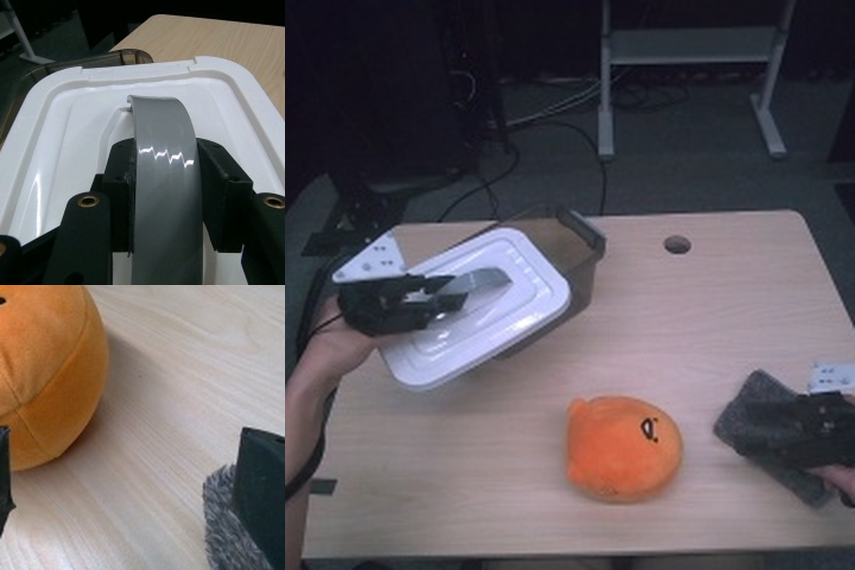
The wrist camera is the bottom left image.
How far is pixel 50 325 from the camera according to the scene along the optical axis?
16.5 cm

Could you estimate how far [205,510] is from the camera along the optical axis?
162 mm

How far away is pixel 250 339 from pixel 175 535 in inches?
5.09

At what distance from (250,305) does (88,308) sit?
0.121 meters

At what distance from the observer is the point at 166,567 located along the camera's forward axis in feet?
0.554

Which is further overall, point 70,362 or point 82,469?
point 82,469

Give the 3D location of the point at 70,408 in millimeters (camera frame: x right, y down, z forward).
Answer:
(-34, -9, 180)

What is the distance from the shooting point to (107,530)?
0.186 meters

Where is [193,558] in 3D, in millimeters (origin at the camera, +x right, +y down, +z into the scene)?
(21, 55, 169)

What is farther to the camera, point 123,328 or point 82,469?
point 123,328

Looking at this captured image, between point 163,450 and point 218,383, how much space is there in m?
0.052

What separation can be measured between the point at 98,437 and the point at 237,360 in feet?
0.301

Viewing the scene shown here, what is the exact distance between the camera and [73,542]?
0.610 ft

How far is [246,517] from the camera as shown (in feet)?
0.335

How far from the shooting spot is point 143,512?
0.615ft

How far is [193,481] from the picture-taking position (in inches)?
7.55

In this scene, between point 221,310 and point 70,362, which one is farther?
point 221,310

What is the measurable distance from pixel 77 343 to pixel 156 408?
0.069m

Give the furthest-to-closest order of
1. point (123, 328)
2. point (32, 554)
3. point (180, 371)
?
point (123, 328), point (180, 371), point (32, 554)

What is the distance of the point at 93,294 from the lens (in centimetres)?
32.3

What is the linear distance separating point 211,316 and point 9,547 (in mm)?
191

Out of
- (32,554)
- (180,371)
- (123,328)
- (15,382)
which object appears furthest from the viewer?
(123,328)

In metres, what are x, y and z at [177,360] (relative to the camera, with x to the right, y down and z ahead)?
(0.021, -0.042, 0.247)
